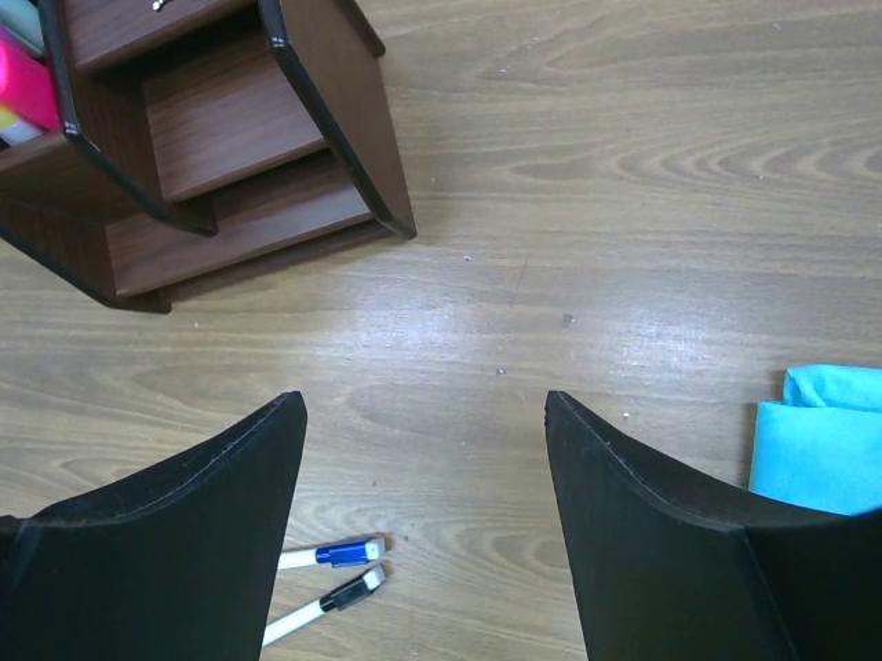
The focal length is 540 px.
**Question:** If only the right half of the picture were kept, would the part of the organiser at [222, 152] be cropped out?
**Answer:** yes

**Question:** If this photo were rotated a quarter turn clockwise, which part would the pink highlighter at [25, 81] end up in, bottom or top?
**Answer:** top

**Question:** If you listed the objects in the order a Hebrew reader scans a line, which comes first, the pink highlighter at [25, 81] or the marker at [363, 585]?
**Answer:** the marker

**Question:** To drag a selection box from the center of the pink highlighter at [25, 81] to the center of the marker at [363, 585] in top-origin pixel coordinates, would the y displacement be positive or negative?
**Answer:** positive

